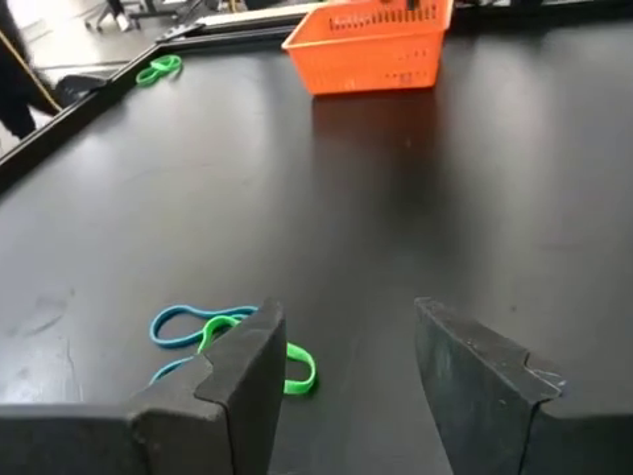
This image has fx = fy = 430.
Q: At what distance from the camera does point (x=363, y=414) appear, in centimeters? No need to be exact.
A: About 19 cm
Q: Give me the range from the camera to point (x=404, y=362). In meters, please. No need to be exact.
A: About 0.21 m
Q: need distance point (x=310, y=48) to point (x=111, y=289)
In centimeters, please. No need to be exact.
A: About 27 cm
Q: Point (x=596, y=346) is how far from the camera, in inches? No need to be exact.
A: About 8 in
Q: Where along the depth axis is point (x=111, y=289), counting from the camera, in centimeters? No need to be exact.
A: About 29 cm
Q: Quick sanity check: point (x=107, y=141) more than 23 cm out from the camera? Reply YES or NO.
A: YES
